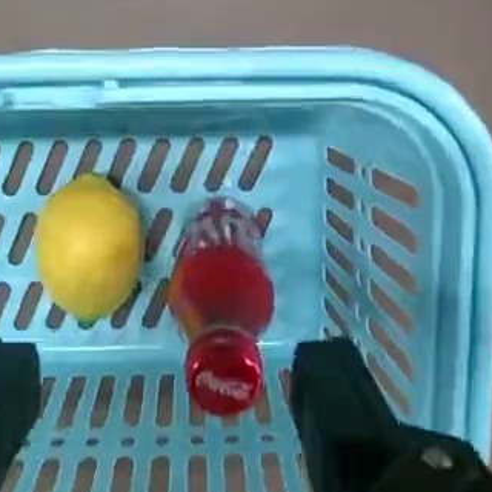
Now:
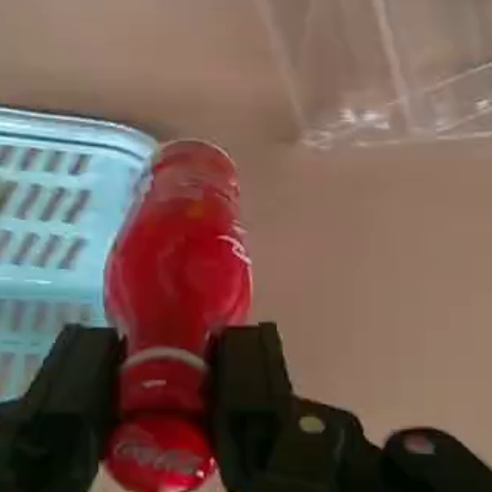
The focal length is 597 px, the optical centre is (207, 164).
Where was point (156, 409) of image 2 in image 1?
moved
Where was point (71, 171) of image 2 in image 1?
[243, 181]
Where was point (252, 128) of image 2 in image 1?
[489, 87]
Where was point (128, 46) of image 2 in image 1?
out of view
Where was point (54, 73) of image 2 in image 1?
hidden
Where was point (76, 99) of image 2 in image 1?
hidden
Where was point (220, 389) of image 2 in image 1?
on the gripper
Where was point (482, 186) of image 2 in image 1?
out of view
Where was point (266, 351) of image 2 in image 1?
on the gripper
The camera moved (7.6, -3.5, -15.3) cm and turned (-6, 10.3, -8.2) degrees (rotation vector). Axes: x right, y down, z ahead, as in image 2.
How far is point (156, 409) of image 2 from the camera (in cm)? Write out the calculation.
Match in image 1: it moved, so can't triangulate
Depth by eye ≈ 11.7 cm
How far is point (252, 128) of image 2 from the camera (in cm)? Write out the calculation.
Match in image 1: (489, 87)
Lens distortion: small
Without the rotation = (489, 87) rotated by (6, -10.3, 8.2) degrees = (382, 62)
Parallax in x = 382 − 252 = 130 px
Pixels from centre = 382 − 207 = 175 px
Depth = (focal length × move right − pixels from centre × move ahead) / parallax = (597 × 7.6 − 175 × (-15.3)) / 130 = (4537.2 − (-2677.5)) / 130 = 7214.7 / 130 = 55.5 cm
